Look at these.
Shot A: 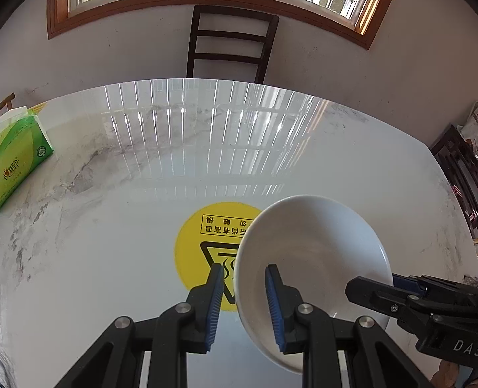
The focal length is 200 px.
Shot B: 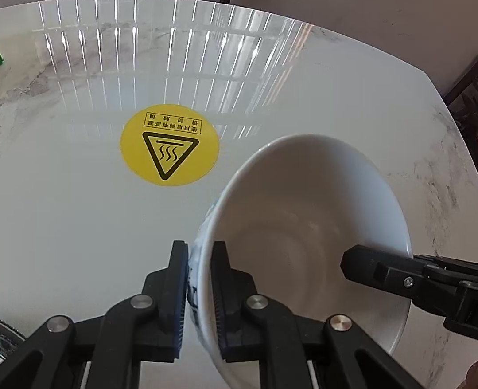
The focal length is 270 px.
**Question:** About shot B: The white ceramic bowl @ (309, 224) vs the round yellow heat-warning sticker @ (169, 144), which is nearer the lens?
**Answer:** The white ceramic bowl

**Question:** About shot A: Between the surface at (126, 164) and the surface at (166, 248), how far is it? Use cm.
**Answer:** 11 cm

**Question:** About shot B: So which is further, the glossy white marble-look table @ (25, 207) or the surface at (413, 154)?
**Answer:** The surface at (413, 154)

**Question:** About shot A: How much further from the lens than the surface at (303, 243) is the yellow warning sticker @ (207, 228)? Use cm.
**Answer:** 3 cm

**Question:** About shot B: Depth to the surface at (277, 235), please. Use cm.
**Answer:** 15 cm

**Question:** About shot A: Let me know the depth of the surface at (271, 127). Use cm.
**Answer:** 28 cm

